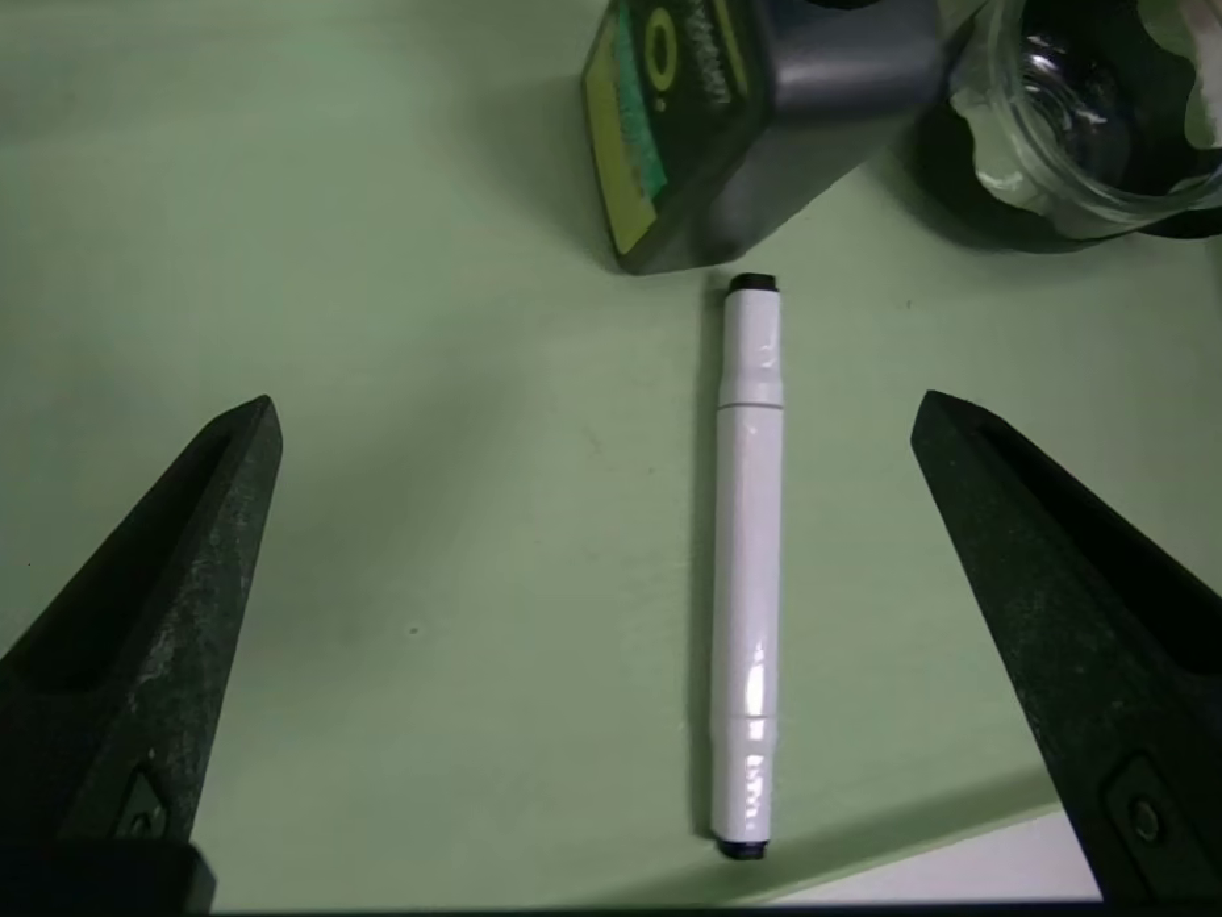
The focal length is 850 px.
From where this photo was taken, how far away is the white marker, in cm? No need to be exact.
Roughly 22 centimetres.
How much is the distance from the black holder near [1121, 100] to the black labelled bottle near [733, 109], in cm? No need to be exact.
Around 17 centimetres.
The length of the white marker is what, in cm? No need to be exact.
I make the white marker about 15 centimetres.
